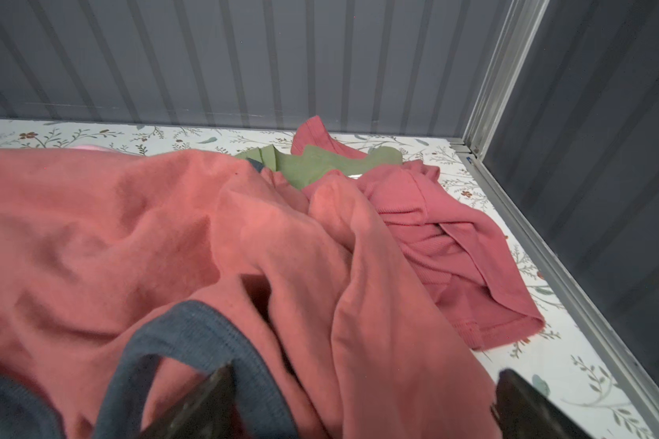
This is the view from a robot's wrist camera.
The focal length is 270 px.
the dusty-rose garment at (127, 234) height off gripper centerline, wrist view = Up: 2.0 centimetres.
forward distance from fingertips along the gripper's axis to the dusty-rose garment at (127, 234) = 7.0 centimetres.
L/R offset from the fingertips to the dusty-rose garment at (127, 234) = Left: 12.9 centimetres.
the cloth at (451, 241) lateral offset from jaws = Right: 7.3 centimetres.
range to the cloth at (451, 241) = 22.0 centimetres.
